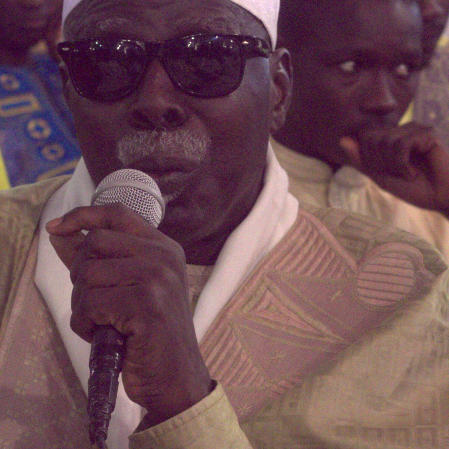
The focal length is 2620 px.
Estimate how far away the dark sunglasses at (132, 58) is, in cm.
198.0
